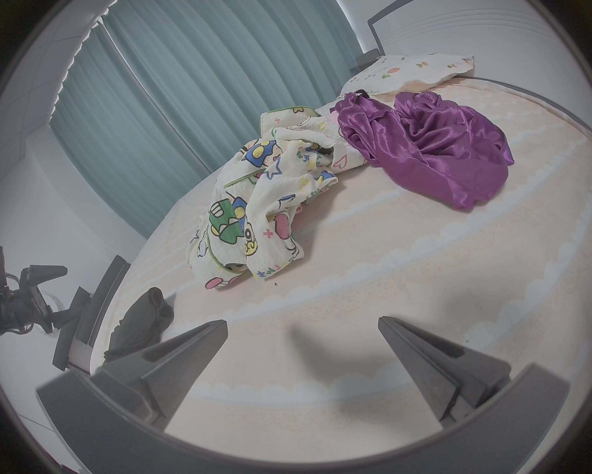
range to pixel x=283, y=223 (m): 0.15
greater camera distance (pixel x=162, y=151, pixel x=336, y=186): pixel x=162, y=151
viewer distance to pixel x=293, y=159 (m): 0.16
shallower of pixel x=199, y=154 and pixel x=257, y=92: pixel x=257, y=92
